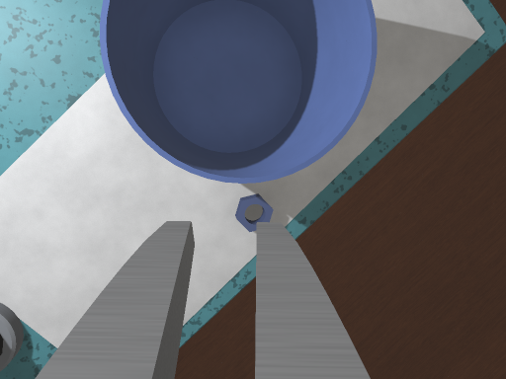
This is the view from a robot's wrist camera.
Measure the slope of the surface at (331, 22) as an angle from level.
88°.

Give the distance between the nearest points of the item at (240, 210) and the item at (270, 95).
4.5 centimeters.

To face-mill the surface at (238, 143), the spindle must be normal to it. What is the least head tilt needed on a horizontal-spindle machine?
90°.

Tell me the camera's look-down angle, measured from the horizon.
79°.

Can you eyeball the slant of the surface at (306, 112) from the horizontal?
83°.

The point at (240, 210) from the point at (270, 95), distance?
13.8 centimeters.

